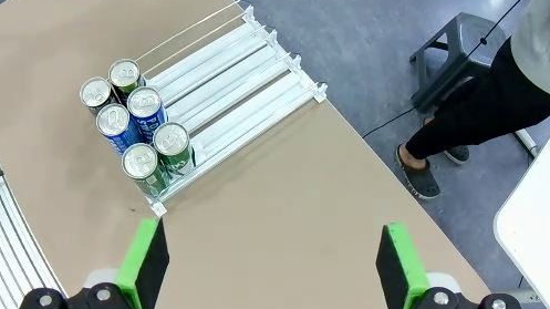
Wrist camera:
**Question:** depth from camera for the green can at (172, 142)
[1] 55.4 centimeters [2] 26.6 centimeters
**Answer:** 1

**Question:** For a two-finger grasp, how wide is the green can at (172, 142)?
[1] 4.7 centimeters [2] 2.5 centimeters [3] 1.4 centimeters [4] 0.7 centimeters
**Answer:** 1

